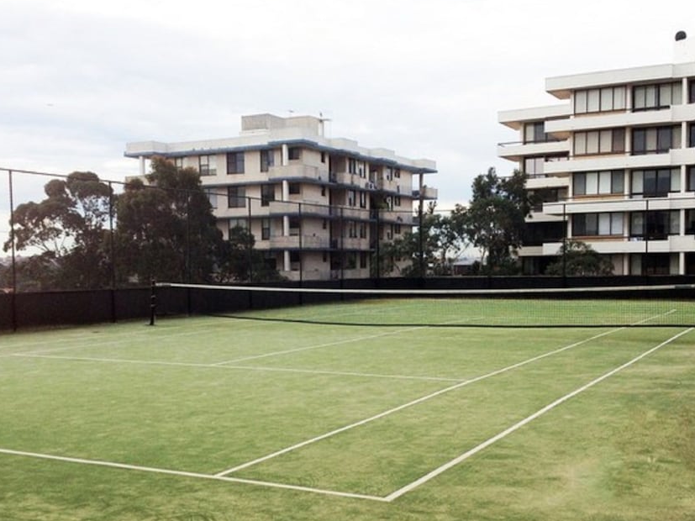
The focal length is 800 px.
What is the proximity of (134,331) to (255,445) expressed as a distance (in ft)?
44.8

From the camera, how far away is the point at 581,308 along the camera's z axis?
27447 mm

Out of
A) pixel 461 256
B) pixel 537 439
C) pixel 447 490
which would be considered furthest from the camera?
pixel 461 256

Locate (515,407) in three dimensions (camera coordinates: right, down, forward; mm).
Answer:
(1887, 1658, 9053)

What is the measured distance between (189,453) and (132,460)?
1.64 feet

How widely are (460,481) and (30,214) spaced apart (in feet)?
77.9

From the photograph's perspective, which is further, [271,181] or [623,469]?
[271,181]

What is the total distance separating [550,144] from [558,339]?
49809 millimetres

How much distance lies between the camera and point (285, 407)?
9.31 metres

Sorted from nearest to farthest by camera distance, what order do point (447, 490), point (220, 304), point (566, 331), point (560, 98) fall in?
point (447, 490), point (566, 331), point (220, 304), point (560, 98)

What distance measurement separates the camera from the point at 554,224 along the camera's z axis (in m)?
61.5

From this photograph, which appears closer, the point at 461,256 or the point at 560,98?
the point at 461,256

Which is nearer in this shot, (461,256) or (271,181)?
(461,256)

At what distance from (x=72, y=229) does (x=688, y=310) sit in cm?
2312

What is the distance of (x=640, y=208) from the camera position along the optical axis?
49.3 meters

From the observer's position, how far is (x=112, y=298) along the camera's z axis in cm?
2329

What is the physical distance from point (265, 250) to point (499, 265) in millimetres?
17083

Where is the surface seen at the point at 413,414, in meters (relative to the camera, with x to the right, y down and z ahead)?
(0.72, 1.68, 8.74)

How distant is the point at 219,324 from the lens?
2213cm

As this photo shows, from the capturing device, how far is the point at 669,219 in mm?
49336

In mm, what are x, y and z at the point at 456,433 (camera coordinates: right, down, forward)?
(1055, 1670, 7773)

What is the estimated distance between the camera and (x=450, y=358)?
45.4 ft

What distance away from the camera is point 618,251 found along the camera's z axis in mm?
49601
